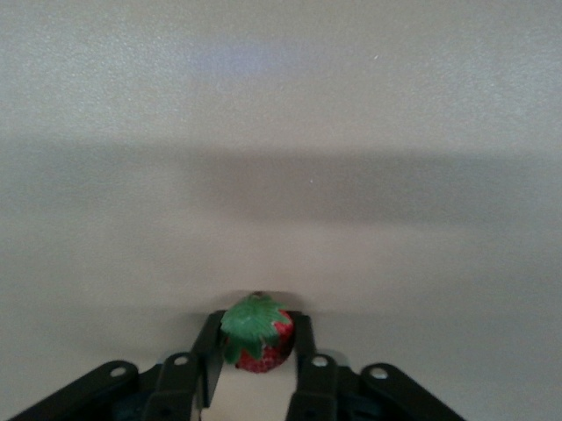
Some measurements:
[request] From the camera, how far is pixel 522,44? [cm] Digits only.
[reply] 12.7
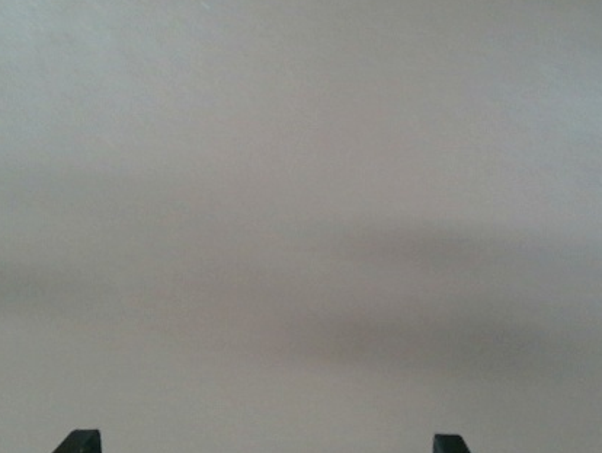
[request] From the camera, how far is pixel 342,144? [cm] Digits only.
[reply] 46.6
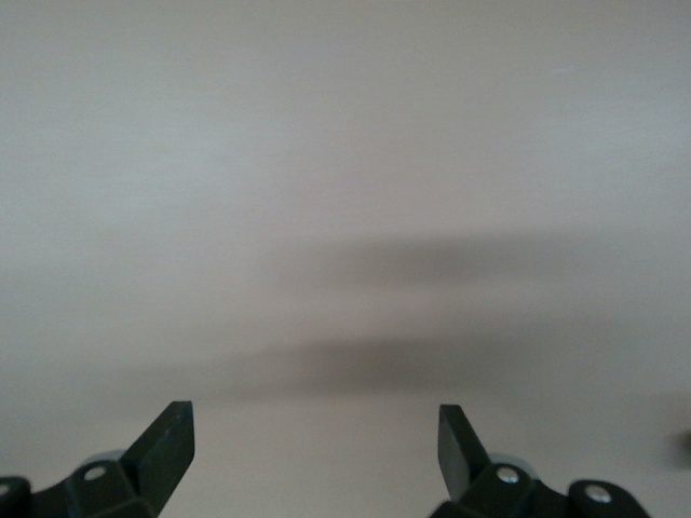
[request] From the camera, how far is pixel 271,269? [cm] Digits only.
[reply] 26.9
